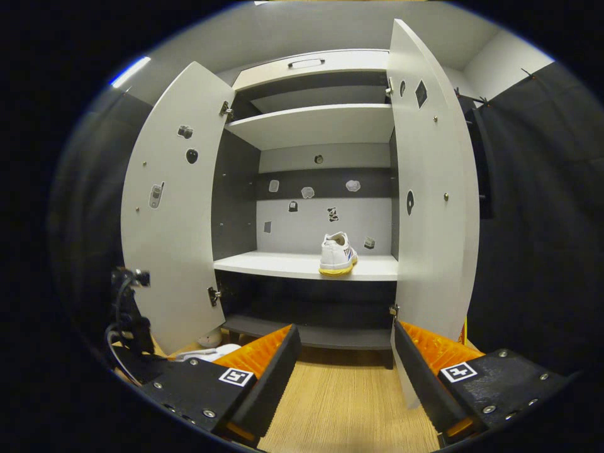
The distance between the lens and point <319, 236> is 0.697 m.
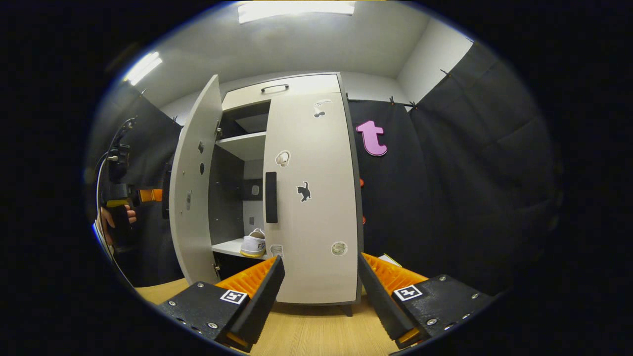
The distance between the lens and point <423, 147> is 0.883 m.
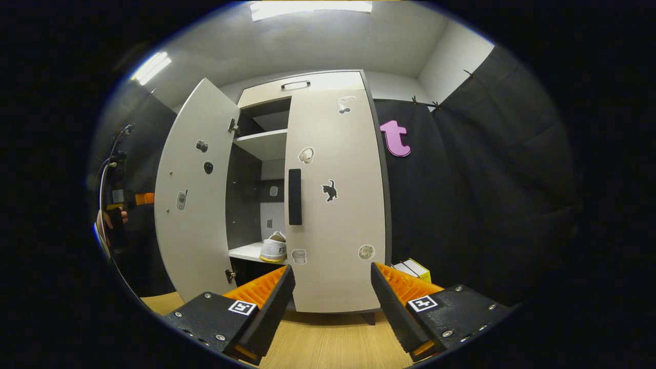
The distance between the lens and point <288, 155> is 0.434 m.
